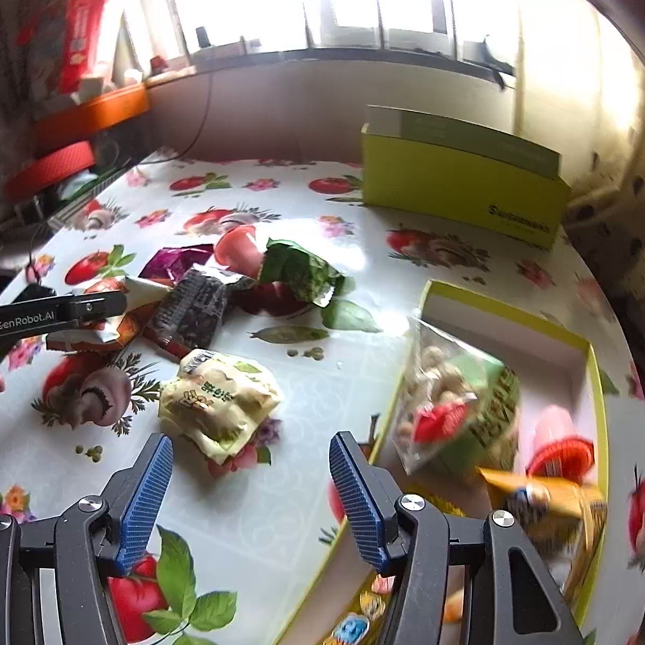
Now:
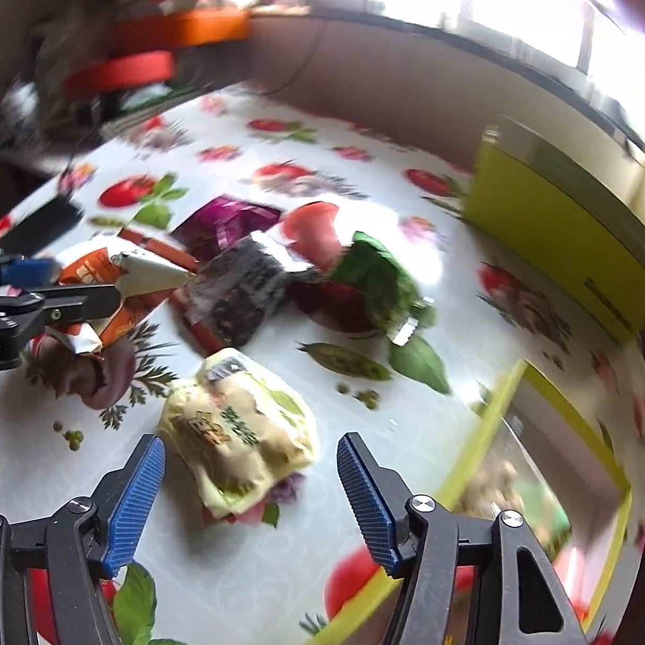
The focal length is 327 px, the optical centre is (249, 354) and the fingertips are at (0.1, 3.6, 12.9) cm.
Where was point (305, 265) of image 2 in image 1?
[237, 276]
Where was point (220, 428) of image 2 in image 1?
[203, 397]
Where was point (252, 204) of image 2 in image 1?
[189, 247]
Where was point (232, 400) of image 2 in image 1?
[207, 377]
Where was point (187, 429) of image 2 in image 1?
[180, 407]
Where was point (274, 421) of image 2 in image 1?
[243, 383]
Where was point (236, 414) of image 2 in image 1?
[212, 385]
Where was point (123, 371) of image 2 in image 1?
[122, 393]
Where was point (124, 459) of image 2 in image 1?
[134, 457]
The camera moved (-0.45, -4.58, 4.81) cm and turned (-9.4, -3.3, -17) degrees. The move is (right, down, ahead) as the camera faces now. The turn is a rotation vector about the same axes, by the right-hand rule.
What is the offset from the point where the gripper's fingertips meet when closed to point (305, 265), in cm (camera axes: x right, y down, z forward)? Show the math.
Match in image 1: (237, 276)
Lens distortion: small
Corrected for the turn = (237, 276) rotated by (9.4, 3.3, 17) degrees = (288, 220)
Disparity in y = 220 − 265 = -45 px
Pixels from centre = 220 − 354 = -134 px
Depth = (focal length × move down − pixels from centre × move ahead) ÷ disparity = (327 × (-4.58) − (-134) × 4.81) ÷ (-45) = (-1497.66 − (-644.54)) ÷ (-45) = -853.12 ÷ (-45) = 19.0 cm
Right of the camera = (x − centre x) × depth ÷ focal length = (305 − 249) × 19.0 ÷ 327 = 3.3 cm
Down from the camera = (y − centre y) × depth ÷ focal length = (265 − 354) × 19.0 ÷ 327 = -5.2 cm
Offset = (right, down, depth) − fingertips = (3.3, -5.2, 19.0) − (0.1, 3.6, 12.9) = (3.2, -8.8, 6.1) cm
Is that point where the fingertips would close? no
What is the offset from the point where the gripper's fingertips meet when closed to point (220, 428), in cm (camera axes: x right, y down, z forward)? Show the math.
Match in image 1: (203, 397)
Lens distortion: small
Corrected for the turn = (203, 397) rotated by (9.4, 3.3, 17) degrees = (219, 331)
Disparity in y = 331 − 428 = -97 px
Pixels from centre = 331 − 354 = -23 px
Depth = (focal length × move down − pixels from centre × move ahead) ÷ disparity = (327 × (-4.58) − (-23) × 4.81) ÷ (-97) = (-1497.66 − (-110.63)) ÷ (-97) = -1387.03 ÷ (-97) = 14.3 cm
Right of the camera = (x − centre x) × depth ÷ focal length = (220 − 249) × 14.3 ÷ 327 = -1.3 cm
Down from the camera = (y − centre y) × depth ÷ focal length = (428 − 354) × 14.3 ÷ 327 = 3.2 cm
Offset = (right, down, depth) − fingertips = (-1.3, 3.2, 14.3) − (0.1, 3.6, 12.9) = (-1.4, -0.4, 1.4) cm
Is that point where the fingertips would close? maybe
